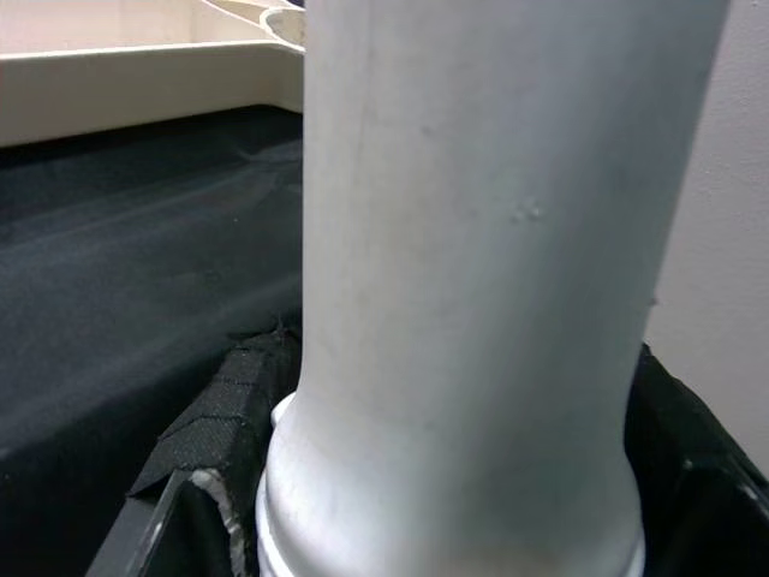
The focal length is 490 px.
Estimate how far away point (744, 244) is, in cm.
39.1
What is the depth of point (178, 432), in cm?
6.4
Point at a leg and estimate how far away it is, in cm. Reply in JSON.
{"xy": [481, 302], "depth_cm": 5.0}
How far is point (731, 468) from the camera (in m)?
0.06
